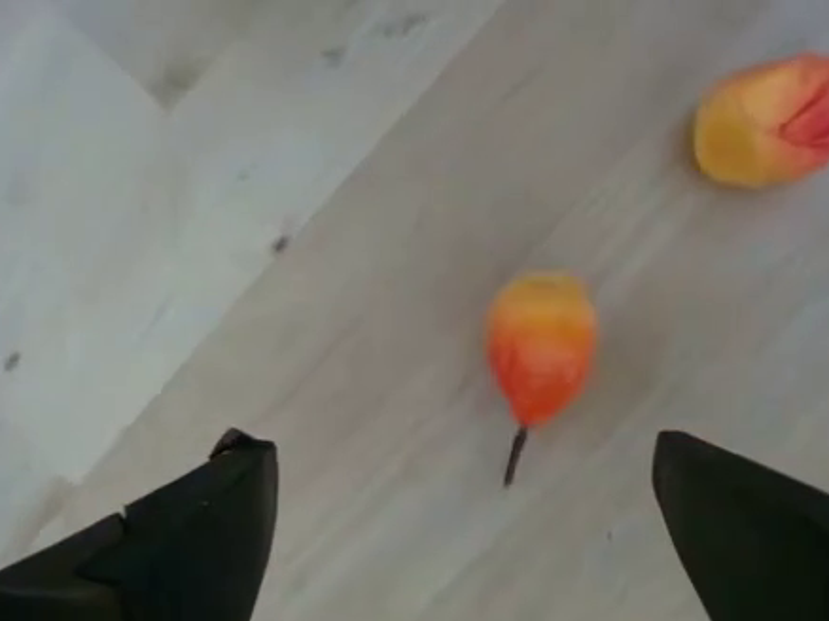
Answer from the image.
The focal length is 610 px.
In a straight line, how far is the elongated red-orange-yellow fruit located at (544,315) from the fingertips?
Roughly 1.5in.
